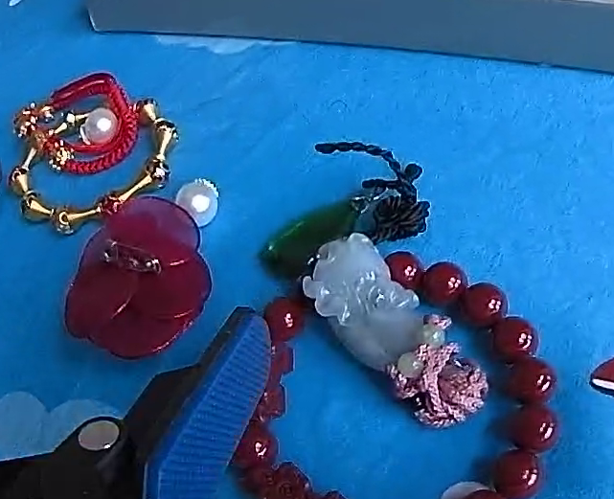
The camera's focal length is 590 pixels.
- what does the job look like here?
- probably picking up or sorting jewelry
- nearer the camera? the spot at x=387, y=24 or the spot at x=259, y=461
Return JSON.
- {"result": "spot at x=259, y=461"}
- Distance of the spot at x=157, y=485 from the lens? Answer in inches. A rough figure will do. Return JSON.
- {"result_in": 3}
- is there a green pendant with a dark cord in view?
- yes, near the middle
- What depth does the camera see the blue cartoon bedsheet at x=607, y=144 at? Answer in inches. A rough figure will do. Return JSON.
- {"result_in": 7}
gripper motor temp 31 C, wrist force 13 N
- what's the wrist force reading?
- The wrist force is 13 N.
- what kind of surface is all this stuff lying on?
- a bright blue surface with some pale patches
